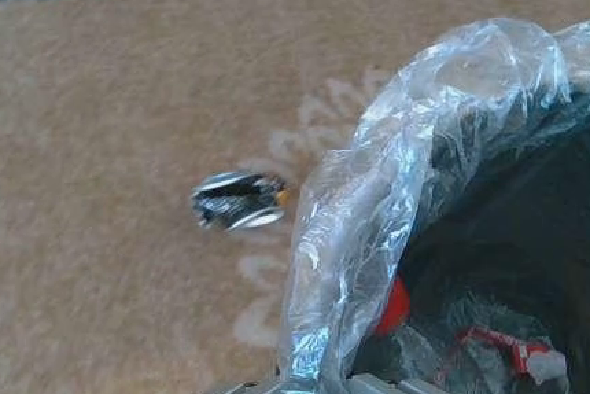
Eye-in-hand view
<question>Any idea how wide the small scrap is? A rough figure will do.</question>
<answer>0.05 metres</answer>
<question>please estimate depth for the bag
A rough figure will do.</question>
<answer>0.17 metres</answer>
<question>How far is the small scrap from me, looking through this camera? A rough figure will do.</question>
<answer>0.44 metres</answer>
